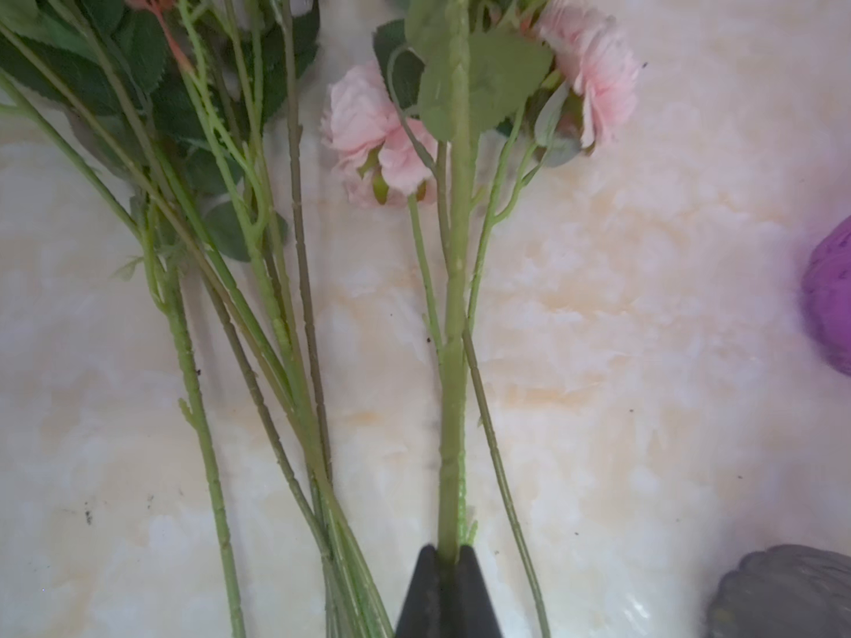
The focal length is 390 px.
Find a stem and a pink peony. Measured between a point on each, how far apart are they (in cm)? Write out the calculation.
Stem: pixel (499, 473), depth: about 20.3 cm
Pink peony: pixel (595, 61), depth: about 18.1 cm
Gap in the image plane: about 19.1 cm
Depth gap = 20.3 - 18.1 = 2.2 cm
Total distance = sqrt(gap in the image plane^2 + depth gap^2) = sqrt(19.1^2 + 2.2^2) = 19.2 cm
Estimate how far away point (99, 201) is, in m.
0.198
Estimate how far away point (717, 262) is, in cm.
23.5
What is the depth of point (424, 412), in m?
0.202
